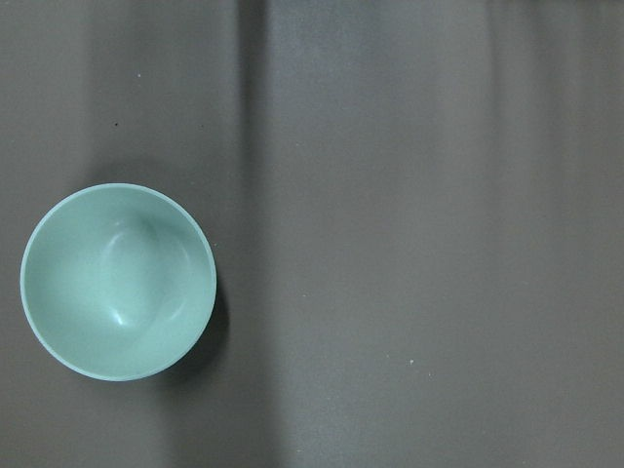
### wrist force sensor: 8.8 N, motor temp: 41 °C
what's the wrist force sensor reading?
8.8 N

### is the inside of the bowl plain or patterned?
plain, no pattern

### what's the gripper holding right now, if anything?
it doesn't look like it's holding anything, and no gripper is visible in the shot.

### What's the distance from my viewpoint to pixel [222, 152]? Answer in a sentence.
The depth is 364 mm.

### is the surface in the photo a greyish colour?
yes, it's grey

